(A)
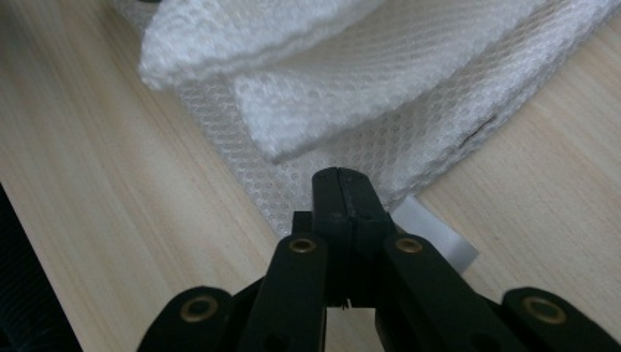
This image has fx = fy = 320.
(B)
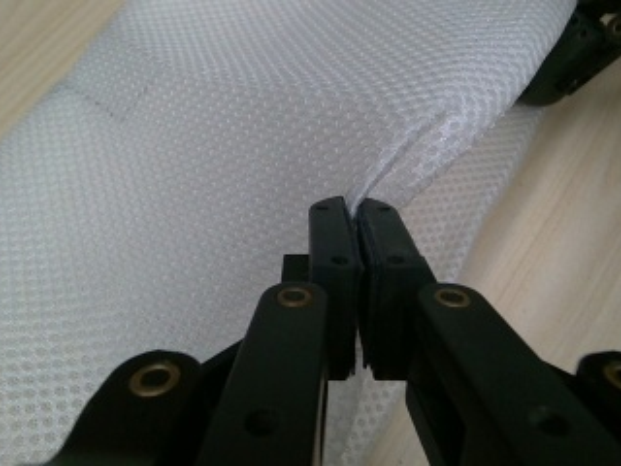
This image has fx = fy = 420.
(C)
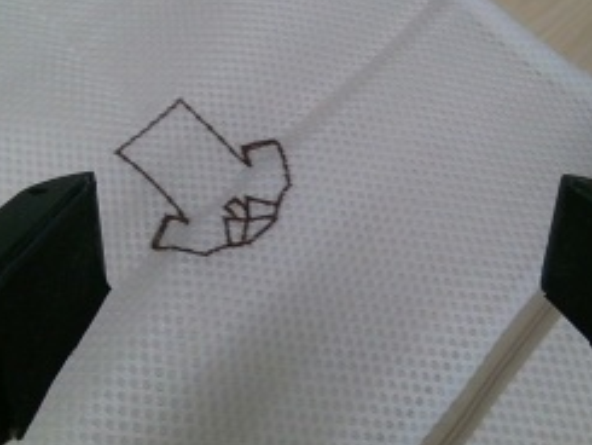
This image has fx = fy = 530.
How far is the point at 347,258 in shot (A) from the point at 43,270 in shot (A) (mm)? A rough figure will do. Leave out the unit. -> 143
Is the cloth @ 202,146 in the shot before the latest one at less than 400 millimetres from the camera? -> Yes.
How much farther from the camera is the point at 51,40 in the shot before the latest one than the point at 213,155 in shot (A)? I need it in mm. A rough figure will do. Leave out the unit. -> 79
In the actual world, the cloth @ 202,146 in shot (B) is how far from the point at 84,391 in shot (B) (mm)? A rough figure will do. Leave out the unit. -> 99
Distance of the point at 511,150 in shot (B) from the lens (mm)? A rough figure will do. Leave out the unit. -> 184
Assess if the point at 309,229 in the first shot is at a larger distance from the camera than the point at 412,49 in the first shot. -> No.
